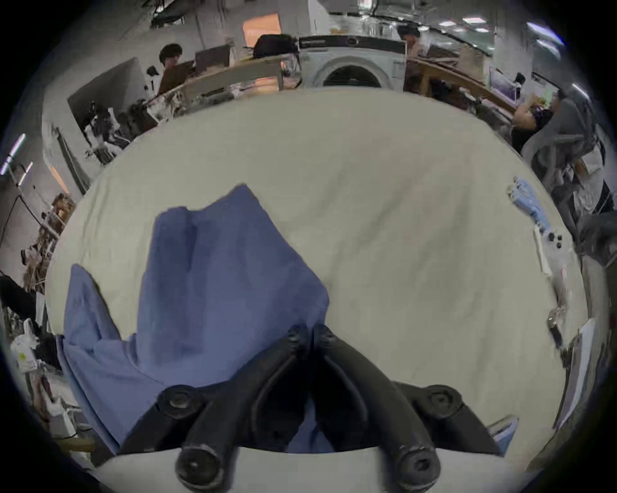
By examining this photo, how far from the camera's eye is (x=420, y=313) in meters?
0.12

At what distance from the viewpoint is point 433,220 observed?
0.16m

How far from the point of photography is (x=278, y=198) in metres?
0.19

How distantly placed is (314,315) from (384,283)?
0.07 metres

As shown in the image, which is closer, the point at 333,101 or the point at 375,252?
the point at 375,252

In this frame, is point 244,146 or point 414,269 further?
point 244,146

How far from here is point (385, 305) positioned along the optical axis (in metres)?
0.13

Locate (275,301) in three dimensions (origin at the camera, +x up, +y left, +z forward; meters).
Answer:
(-0.052, 0.031, 0.168)

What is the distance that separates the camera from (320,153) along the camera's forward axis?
23.5 centimetres

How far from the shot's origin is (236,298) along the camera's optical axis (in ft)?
0.57

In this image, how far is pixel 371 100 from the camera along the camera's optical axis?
400mm

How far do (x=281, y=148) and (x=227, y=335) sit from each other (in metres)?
0.26

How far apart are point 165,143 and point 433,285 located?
74.0cm

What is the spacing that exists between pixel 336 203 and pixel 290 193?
53 millimetres

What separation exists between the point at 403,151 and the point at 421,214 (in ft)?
0.43

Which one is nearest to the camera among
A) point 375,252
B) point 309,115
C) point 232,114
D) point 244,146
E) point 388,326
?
point 388,326

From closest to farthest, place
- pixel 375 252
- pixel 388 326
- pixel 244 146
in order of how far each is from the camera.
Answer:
pixel 388 326
pixel 375 252
pixel 244 146

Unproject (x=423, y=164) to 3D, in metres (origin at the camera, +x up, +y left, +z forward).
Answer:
(0.117, -0.164, 0.209)

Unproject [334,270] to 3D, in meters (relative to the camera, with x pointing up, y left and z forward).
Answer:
(-0.019, -0.021, 0.146)

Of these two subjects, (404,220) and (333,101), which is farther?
(333,101)

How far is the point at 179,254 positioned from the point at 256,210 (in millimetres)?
117

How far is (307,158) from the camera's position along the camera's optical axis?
0.755 ft

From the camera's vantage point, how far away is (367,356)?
4.32 inches
